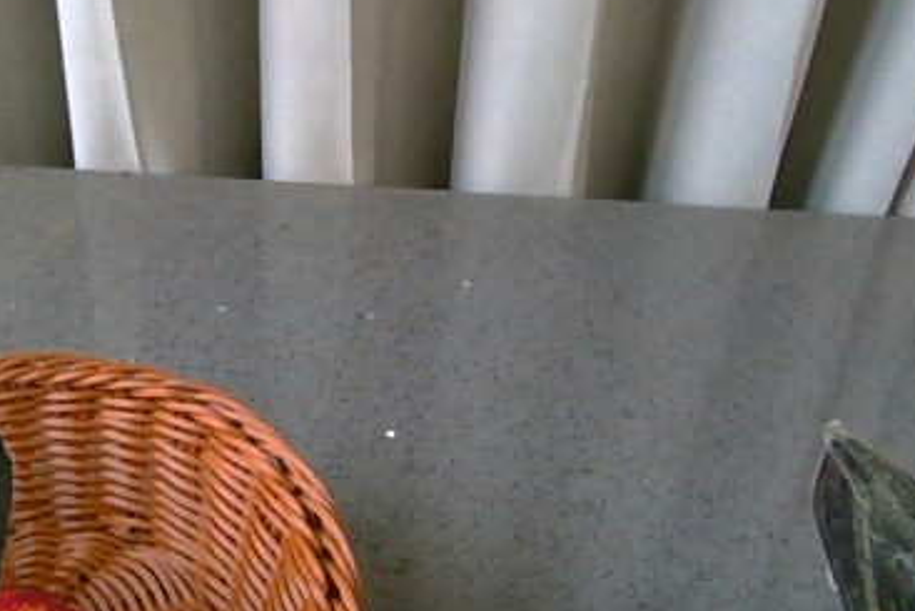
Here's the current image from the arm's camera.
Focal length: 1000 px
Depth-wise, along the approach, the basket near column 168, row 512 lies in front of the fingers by 21 centimetres.
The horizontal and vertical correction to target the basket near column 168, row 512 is 7 centimetres left and 21 centimetres down.
